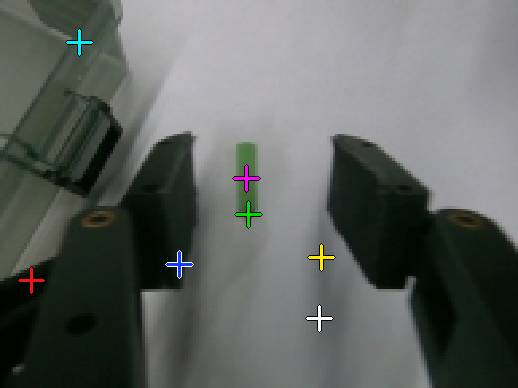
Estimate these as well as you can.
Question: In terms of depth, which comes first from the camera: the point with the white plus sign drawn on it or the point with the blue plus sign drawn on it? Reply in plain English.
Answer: Closer: the point with the blue plus sign drawn on it

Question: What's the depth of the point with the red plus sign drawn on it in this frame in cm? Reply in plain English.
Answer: Estimated at 6.9 cm.

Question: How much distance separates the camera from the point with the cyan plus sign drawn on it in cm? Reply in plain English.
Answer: 8.6 cm from the camera.

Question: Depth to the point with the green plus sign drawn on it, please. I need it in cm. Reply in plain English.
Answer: That's 12.7 cm.

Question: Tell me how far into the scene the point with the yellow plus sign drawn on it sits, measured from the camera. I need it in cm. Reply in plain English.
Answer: Close to 13.0 cm.

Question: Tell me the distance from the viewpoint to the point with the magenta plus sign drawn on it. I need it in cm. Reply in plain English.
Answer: Its depth is about 12.4 cm.

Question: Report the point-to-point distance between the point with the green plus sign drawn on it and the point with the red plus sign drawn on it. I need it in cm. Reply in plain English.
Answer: That's roughly 7.3 cm.

